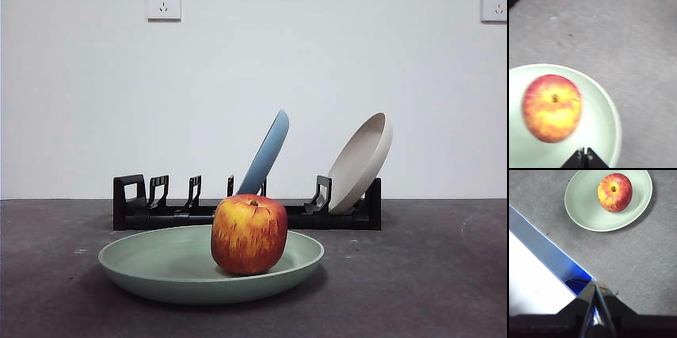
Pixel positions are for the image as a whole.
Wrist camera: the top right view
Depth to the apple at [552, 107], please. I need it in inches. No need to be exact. Approximately 12 inches.
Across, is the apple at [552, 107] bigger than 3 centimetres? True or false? true
